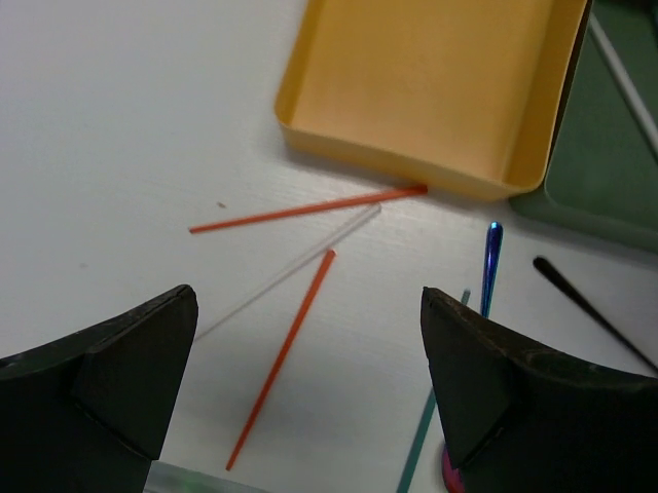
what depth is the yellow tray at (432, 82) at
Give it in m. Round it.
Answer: Roughly 0.32 meters
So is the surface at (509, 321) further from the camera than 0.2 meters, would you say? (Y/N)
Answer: Y
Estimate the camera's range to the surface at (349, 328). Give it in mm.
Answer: Roughly 314 millimeters
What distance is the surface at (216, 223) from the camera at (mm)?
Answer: Roughly 318 millimeters
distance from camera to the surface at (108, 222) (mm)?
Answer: Roughly 321 millimeters
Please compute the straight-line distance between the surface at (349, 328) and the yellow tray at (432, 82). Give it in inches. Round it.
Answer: Roughly 8 inches
